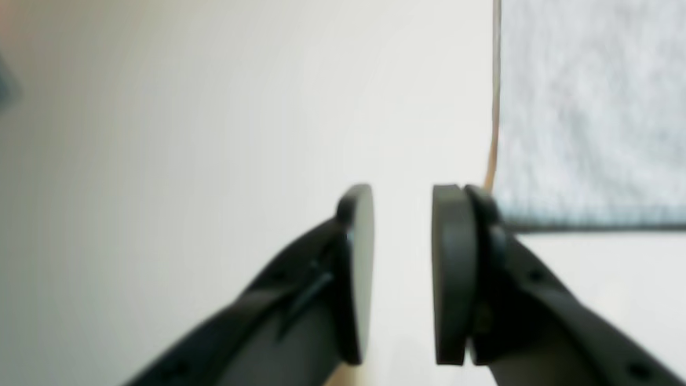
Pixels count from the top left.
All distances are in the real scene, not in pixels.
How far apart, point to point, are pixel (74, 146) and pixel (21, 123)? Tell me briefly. Straight-line distance, pixel (74, 146) to pixel (21, 123): 10 cm.
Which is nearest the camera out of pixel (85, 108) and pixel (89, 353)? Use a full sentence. Depth-wise, of pixel (85, 108) and pixel (89, 353), the nearer is pixel (89, 353).
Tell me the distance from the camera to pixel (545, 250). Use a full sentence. Seen from the camera, pixel (545, 250) lies at a depth of 15 cm.
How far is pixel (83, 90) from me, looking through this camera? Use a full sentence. The picture puts pixel (83, 90) at a depth of 41 cm.
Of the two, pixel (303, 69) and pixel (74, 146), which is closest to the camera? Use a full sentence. Out of pixel (303, 69) and pixel (74, 146), closest to the camera is pixel (303, 69).
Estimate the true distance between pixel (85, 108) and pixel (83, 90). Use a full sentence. Measured in 3D, the distance from pixel (85, 108) to pixel (83, 90) is 3 cm.
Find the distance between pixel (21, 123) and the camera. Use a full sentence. Relative to the camera, pixel (21, 123) sits at a depth of 43 cm.
